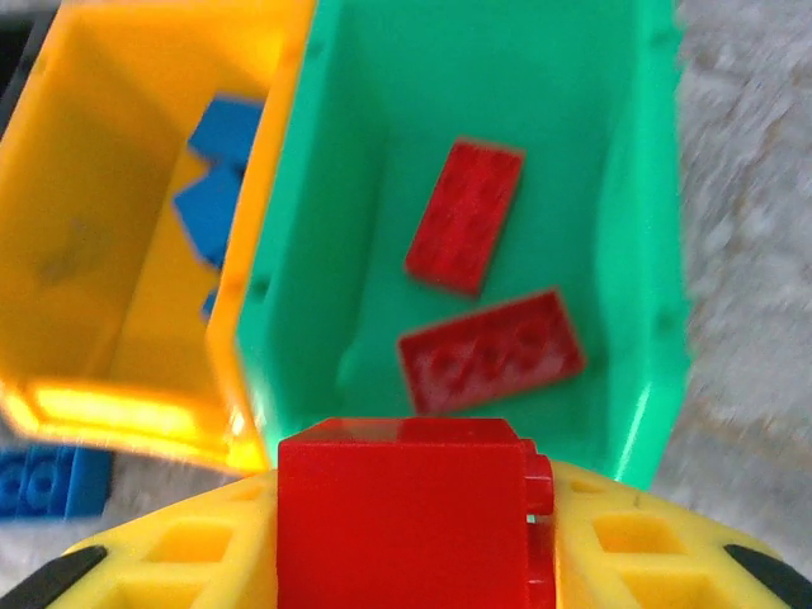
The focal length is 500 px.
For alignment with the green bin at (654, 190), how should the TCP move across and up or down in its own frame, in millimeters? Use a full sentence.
Aligning the claw with the green bin at (654, 190) in the tool frame takes 66 millimeters to the right and 43 millimeters up.
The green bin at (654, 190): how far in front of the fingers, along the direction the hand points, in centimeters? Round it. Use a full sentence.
Along where the gripper points, the separation between its tips and the green bin at (654, 190) is 6 centimeters.
